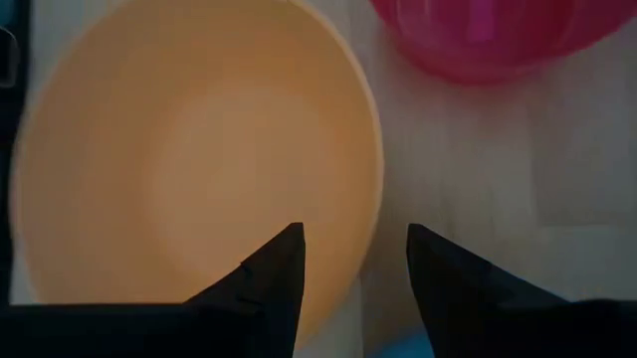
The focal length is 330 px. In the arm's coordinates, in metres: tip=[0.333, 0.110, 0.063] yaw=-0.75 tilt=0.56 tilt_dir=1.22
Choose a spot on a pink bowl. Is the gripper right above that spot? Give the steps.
Pink bowl: pixel (479, 41)
Where the gripper would land: (371, 232)
Offset right in the picture ≈ 0.058 m
Offset up in the picture ≈ 0.098 m
Picture right, in the arm's axes = (cos(yaw), sin(yaw)) = (cos(-0.75), sin(-0.75)) = (0.732, -0.682)
Picture up, in the arm's axes = (-sin(yaw), cos(yaw)) = (0.682, 0.732)
Move = offset right × picture right + offset up × picture up = 0.058 × (0.732, -0.682) + 0.098 × (0.682, 0.732) = (0.109, 0.032) m
Goal = tip + move = (0.333, 0.110) + (0.109, 0.032) = (0.442, 0.142) m
Length of the move = √(0.109² + 0.032²) = 0.114 m
Lined up (within 0.02 m)? 0.114 ≥ 0.02, so no
